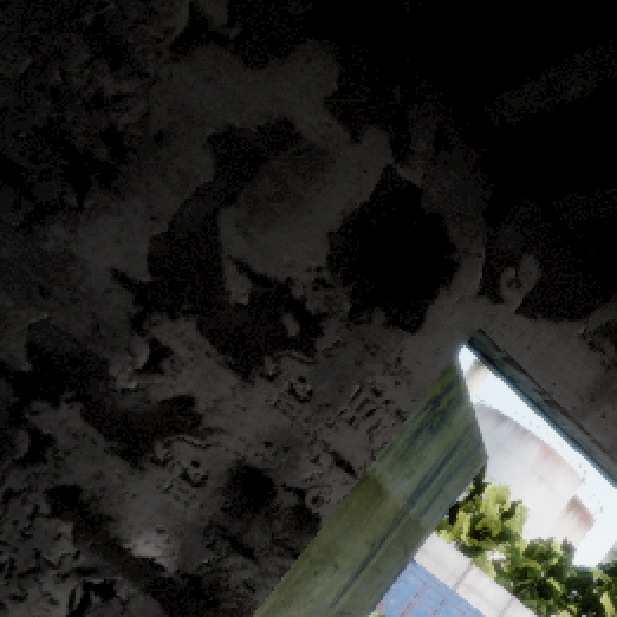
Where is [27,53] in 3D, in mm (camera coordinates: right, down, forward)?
(-948, -852, 2769)

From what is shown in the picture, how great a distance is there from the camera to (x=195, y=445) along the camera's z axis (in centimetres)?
293

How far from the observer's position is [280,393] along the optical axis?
3.01 m

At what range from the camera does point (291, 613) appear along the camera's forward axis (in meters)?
4.01

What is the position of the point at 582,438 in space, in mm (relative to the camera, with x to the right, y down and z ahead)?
(1337, 642, 3535)

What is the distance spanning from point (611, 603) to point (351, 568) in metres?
42.6

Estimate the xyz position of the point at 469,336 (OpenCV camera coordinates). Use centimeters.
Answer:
(70, 14, 320)

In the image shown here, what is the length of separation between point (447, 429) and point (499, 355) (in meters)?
1.17

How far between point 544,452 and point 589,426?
68.8m

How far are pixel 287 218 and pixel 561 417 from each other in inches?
63.8

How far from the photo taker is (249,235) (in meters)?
2.97

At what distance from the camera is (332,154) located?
9.98 feet

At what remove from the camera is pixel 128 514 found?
2.87 m

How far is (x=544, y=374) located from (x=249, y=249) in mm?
1421

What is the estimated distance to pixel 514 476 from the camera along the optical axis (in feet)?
221

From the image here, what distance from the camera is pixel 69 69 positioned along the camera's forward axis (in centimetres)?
280

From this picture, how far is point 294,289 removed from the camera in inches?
119

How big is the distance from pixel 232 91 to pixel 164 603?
198 cm
